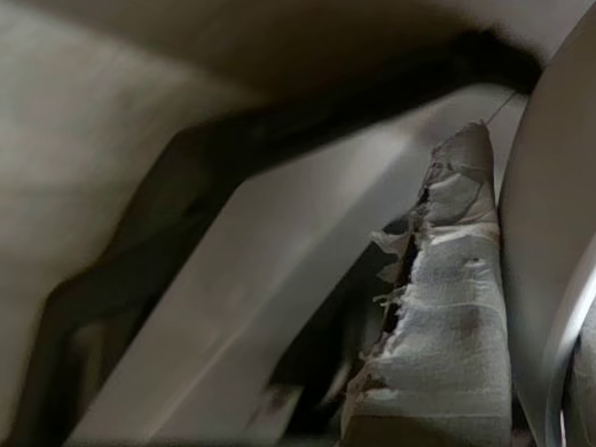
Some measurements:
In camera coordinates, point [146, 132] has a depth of 66cm.
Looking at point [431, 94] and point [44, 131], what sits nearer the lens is point [431, 94].
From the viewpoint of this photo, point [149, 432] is 50cm away.
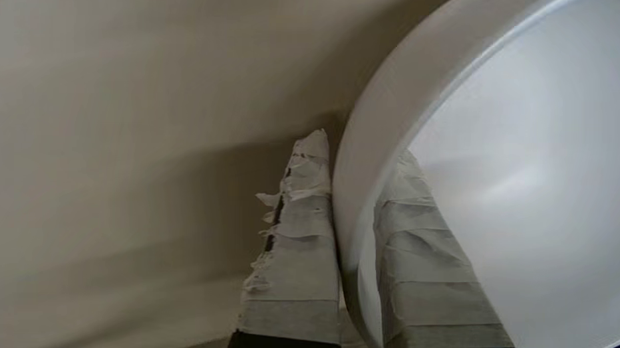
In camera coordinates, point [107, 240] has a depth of 16cm.
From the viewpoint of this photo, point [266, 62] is 13cm away.
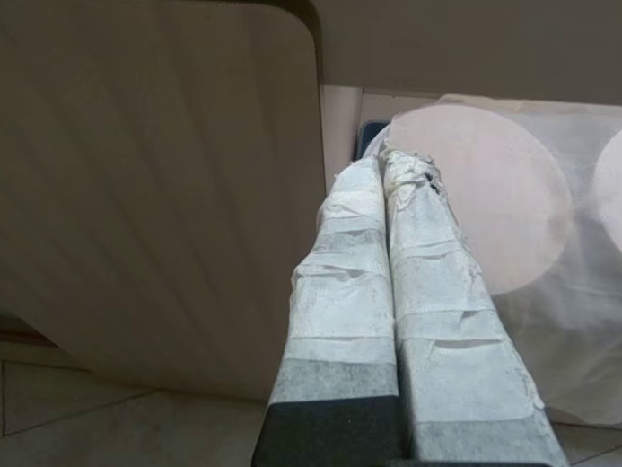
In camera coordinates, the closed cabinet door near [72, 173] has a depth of 40cm.
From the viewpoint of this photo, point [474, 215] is 62cm away.
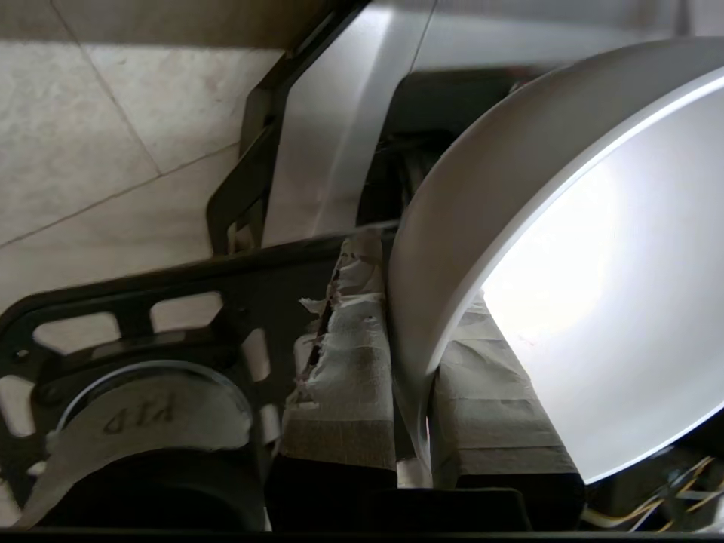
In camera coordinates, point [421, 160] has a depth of 52cm.
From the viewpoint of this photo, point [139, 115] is 58cm away.
